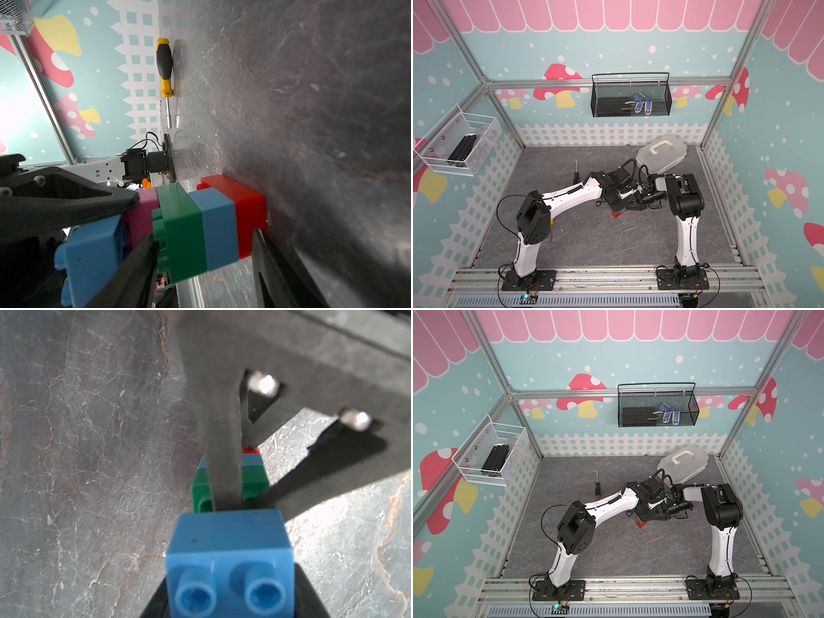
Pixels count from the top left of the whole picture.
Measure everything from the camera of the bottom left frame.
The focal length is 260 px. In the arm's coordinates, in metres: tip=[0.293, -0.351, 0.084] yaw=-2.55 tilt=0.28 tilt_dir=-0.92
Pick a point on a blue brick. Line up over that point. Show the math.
Blue brick: pixel (229, 564)
Spot straight below the gripper: (231, 582)
Error right in the image ≈ 0.000 m
Error up in the image ≈ 0.023 m
Image right, in the arm's axes = (cos(yaw), sin(yaw)) = (cos(-2.55), sin(-2.55)) = (-0.830, -0.558)
Image up, in the arm's axes = (-sin(yaw), cos(yaw)) = (0.558, -0.830)
Move = error right × image right + error up × image up = 0.000 × (-0.830, -0.558) + 0.023 × (0.558, -0.830) = (0.013, -0.019) m
Goal = tip + move = (0.293, -0.351) + (0.013, -0.019) = (0.306, -0.370) m
Length of the move = √(0.013² + (-0.019)²) = 0.023 m
Lined up to begin with (within 0.02 m)? 0.023 ≥ 0.02, so no
